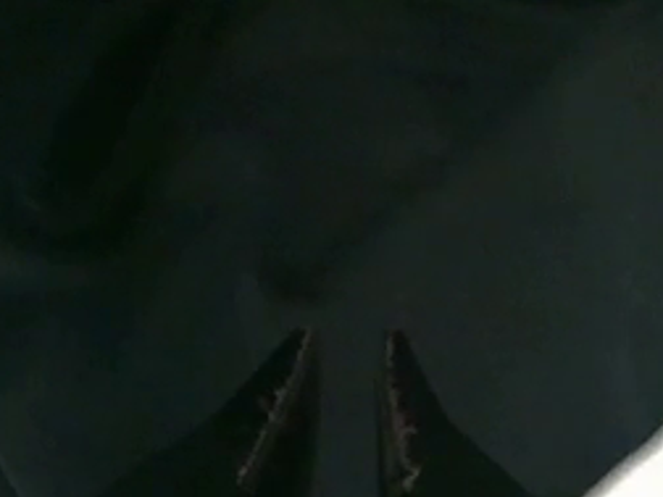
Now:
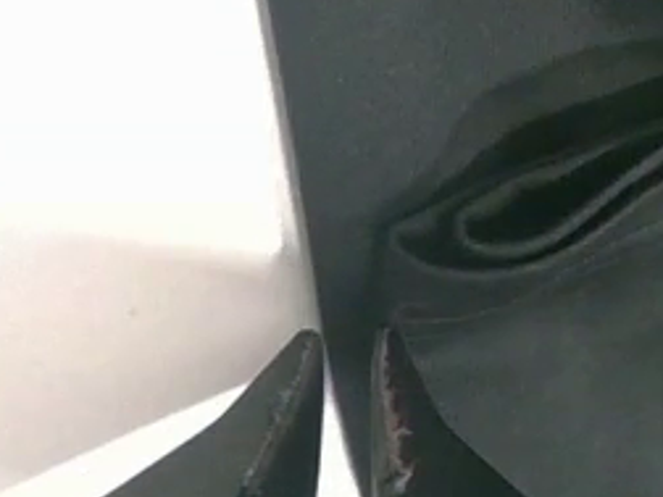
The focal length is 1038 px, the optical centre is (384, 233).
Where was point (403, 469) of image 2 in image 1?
on the gripper
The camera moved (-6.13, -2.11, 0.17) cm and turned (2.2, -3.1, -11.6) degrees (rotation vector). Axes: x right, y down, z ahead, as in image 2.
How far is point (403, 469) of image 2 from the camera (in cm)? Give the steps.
Match in image 1: it moves with the camera, so can't triangulate
Depth ≈ 9.4 cm
